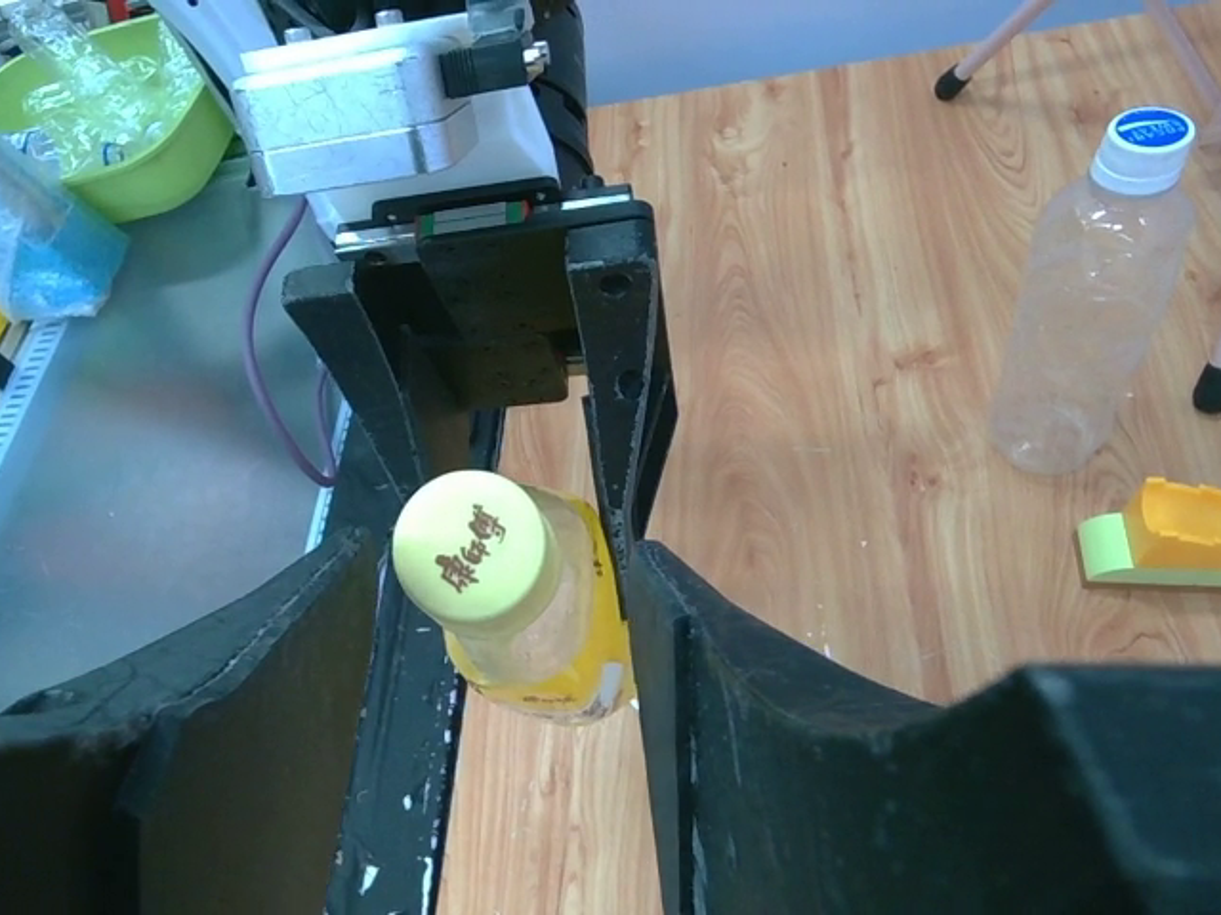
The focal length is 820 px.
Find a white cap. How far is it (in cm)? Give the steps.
Location: (1143, 151)
Opposite edges: (1129, 194), (1158, 108)
Span in pixels = √((1158 - 1129)² + (194 - 108)²) = 91 px
Real span ≈ 3.5 cm
Distance from the camera = focal length · real span / span in pixels = 820 · 3.5 / 91 = 31.5 cm
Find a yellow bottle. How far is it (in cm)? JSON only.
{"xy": [502, 561], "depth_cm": 14.9}
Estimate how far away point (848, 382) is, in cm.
54.2
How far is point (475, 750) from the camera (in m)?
0.481
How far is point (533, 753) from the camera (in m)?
0.471
